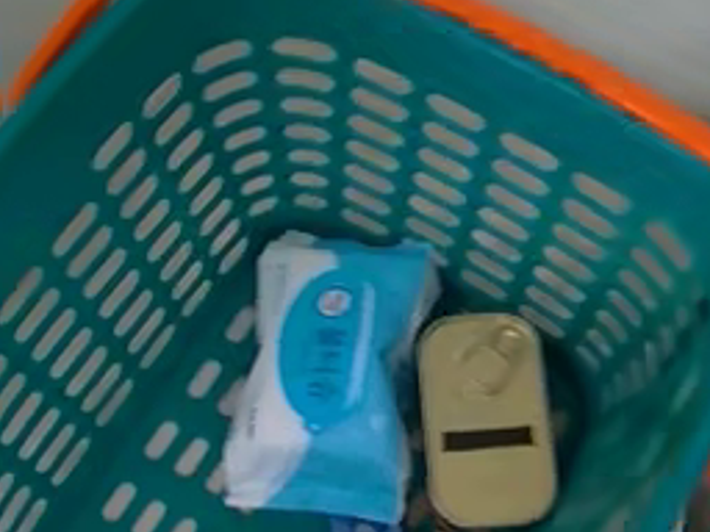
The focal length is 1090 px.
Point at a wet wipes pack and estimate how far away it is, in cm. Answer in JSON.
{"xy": [317, 439], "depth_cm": 48.7}
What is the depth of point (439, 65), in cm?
41.8
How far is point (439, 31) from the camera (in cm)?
40.2
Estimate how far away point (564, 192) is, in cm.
44.3
